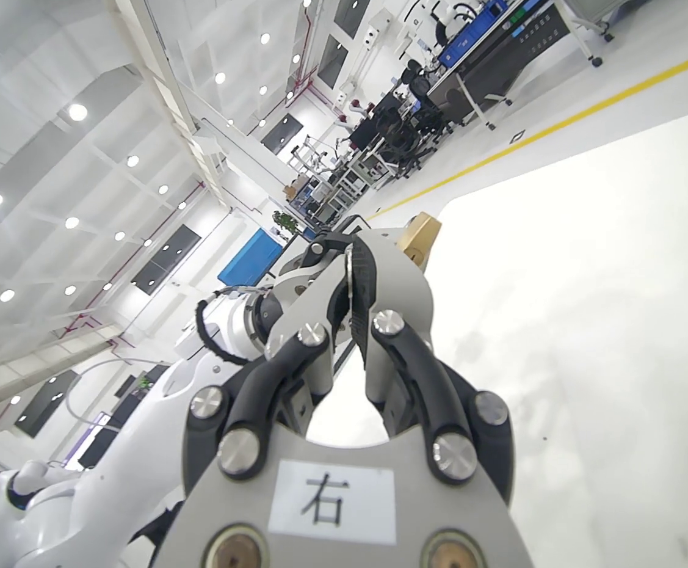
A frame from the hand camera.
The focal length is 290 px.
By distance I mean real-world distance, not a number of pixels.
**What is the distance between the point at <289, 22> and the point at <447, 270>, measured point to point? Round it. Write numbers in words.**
Six hundred thirty-eight centimetres

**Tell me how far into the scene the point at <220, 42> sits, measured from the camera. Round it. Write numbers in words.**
Three hundred seventy-nine centimetres

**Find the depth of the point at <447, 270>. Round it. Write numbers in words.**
Forty-eight centimetres

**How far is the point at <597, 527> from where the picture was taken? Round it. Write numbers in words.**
Seventeen centimetres

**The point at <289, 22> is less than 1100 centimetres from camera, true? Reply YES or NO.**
YES

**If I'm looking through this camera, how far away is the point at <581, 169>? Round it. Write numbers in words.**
Thirty-five centimetres

